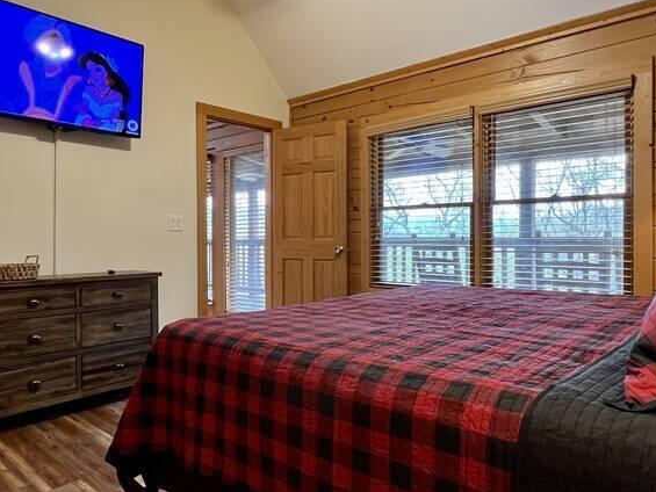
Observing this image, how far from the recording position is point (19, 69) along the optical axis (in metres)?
2.74

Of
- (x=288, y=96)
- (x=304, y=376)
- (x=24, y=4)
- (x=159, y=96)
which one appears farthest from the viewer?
(x=288, y=96)

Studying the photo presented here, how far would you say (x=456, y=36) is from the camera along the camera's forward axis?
11.8 feet

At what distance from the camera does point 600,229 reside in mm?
3083

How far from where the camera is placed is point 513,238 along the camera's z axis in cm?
342

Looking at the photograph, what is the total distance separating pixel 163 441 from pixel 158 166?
99.3 inches

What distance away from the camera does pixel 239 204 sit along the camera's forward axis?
5937 mm

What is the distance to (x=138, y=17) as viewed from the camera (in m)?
3.51

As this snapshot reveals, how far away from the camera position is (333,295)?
4.17 m

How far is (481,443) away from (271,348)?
61 centimetres

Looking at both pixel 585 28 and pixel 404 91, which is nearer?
pixel 585 28

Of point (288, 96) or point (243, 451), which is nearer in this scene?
point (243, 451)

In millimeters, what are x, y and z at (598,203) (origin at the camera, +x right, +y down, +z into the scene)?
(1682, -263, 3087)

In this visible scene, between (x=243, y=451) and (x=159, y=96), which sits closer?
(x=243, y=451)

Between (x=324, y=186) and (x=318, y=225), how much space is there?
1.13 feet

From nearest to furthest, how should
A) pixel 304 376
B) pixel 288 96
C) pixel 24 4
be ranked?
pixel 304 376, pixel 24 4, pixel 288 96

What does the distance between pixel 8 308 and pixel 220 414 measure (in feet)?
5.75

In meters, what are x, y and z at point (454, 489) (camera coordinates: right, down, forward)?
(0.23, 0.44, 0.89)

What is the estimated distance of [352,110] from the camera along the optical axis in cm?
431

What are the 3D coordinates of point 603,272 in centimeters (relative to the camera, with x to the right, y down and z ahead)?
(171, 16, 307)

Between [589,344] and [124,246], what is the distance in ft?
9.84

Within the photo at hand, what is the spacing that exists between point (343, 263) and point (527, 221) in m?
1.48

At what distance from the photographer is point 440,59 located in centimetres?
376
